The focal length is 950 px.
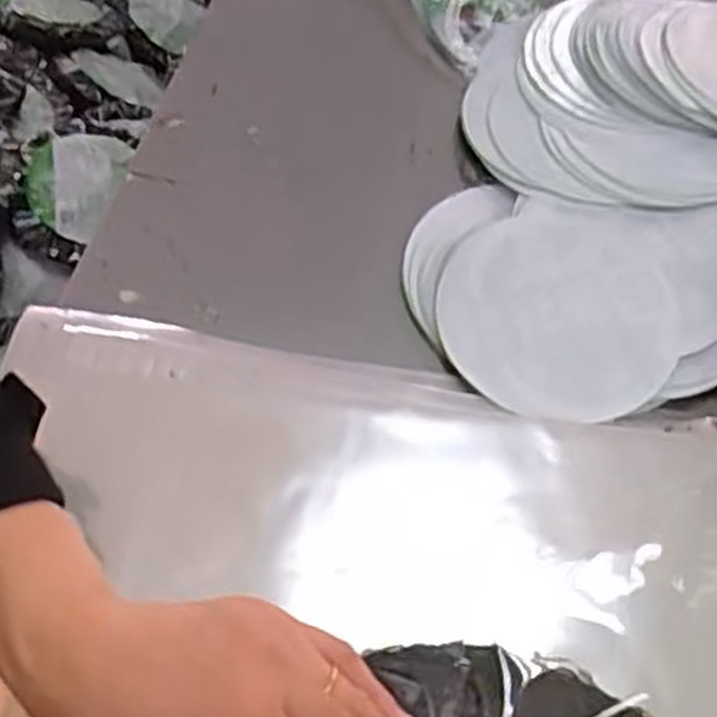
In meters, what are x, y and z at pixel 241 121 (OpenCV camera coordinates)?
(-0.070, -0.142, 0.562)

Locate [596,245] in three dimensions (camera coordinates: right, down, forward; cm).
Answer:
(12.5, -5.9, 49.4)

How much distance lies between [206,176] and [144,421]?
0.165 m

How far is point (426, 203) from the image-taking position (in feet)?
1.751

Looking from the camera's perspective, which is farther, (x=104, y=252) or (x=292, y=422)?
(x=104, y=252)

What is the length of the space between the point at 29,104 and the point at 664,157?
0.892 m

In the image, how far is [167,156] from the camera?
0.544 metres

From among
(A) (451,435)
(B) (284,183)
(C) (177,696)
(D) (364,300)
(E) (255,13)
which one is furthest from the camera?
(E) (255,13)

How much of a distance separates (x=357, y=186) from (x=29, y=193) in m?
0.623

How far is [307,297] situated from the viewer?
19.45 inches

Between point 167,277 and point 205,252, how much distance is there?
0.084 feet

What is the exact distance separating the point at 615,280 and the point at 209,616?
266 millimetres

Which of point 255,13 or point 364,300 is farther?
point 255,13

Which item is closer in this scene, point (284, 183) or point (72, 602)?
point (72, 602)

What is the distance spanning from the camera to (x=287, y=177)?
0.549m

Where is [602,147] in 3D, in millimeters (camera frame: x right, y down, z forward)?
(137, -118, 526)

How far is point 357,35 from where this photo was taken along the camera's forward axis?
610 millimetres

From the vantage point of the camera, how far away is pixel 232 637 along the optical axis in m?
0.335

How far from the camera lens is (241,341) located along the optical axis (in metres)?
0.475

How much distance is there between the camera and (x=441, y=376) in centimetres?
46.7

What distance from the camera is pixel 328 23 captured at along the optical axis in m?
0.619

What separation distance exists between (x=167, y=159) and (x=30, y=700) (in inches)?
12.45

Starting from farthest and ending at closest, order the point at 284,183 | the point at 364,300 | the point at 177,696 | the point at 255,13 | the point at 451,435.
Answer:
the point at 255,13 > the point at 284,183 > the point at 364,300 > the point at 451,435 > the point at 177,696
